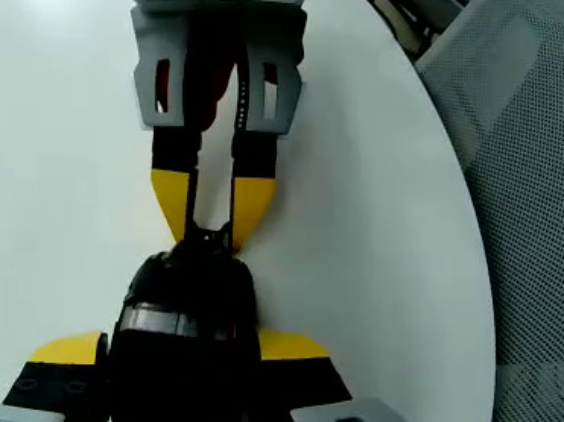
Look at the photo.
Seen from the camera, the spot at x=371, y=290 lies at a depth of 7.5 inches.
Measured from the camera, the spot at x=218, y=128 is 8.8 inches away.
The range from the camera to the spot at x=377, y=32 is 13.5 inches.
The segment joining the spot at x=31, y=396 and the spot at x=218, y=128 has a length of 8.0 inches.
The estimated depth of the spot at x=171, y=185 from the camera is 6.3 inches.
